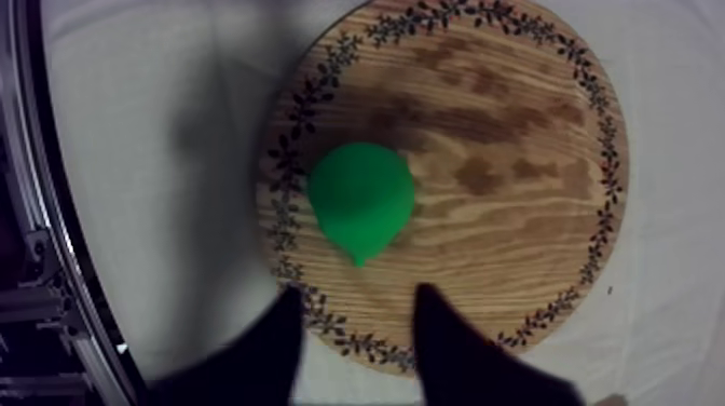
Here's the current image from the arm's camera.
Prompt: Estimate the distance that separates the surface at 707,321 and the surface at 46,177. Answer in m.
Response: 0.734 metres

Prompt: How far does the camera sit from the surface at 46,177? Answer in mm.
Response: 232 millimetres

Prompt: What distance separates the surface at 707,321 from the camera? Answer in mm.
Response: 422 millimetres

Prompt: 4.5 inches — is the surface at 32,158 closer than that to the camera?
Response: no

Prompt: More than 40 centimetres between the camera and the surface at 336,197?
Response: no

